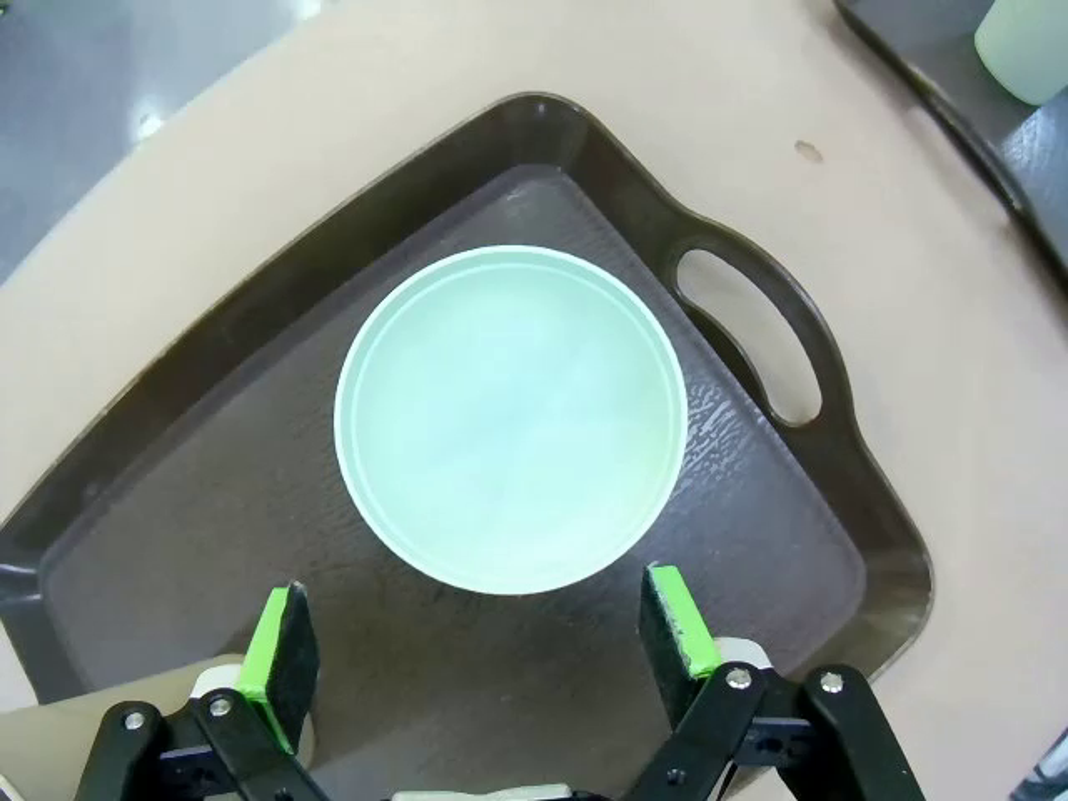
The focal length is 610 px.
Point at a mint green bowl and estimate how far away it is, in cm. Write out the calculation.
Position in the image: (509, 419)
Edges: (334, 420), (686, 420)
Size in the image = 686 − 334 = 352 px
Physical size ≈ 11.3 cm
Distance = focal length × physical size ÷ size in the image = 610 × 11.3 ÷ 352 = 19.6 cm
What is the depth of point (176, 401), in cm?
24.9
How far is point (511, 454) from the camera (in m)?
0.197
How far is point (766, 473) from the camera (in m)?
0.237
